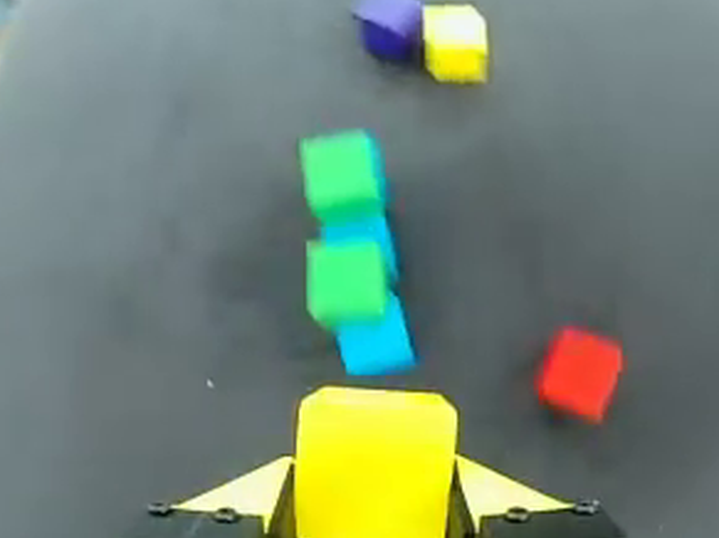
Suppose the purple cube at (386, 16) gets towed away from the red cube at (579, 373). Which side of the purple cube at (386, 16) is at the back, left or right?
right
If your eyes travel down the frame, which of the green cube at (349, 280) or the yellow cube at (376, 447) is the final one they meet?
the yellow cube
Judging sizes from this photo as if everything were the same distance away, would you overestimate or underestimate the size of the red cube at (579, 373) relative to the yellow cube at (376, 447)?
underestimate
From the camera's view, which way should the red cube at (579, 373) not be slid if it is meant to get closer to the purple cube at (386, 16) sideways: right or left?
right
